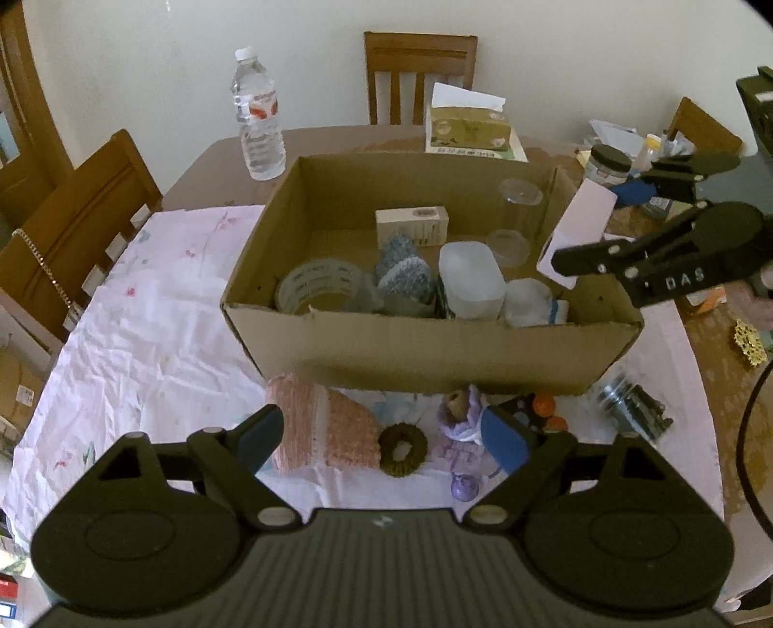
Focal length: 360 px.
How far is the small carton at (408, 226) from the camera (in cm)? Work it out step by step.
Real span: about 7.7 cm
Edge pixels: (376, 228), (447, 225)
Span in the image = sqrt((447 - 376)^2 + (228 - 225)^2) = 71 px
Distance from the camera = focal length * real span / span in the image = 360 * 7.7 / 71 = 39.0 cm
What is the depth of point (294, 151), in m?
0.581
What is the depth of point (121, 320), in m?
0.351
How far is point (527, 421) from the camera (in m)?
0.248
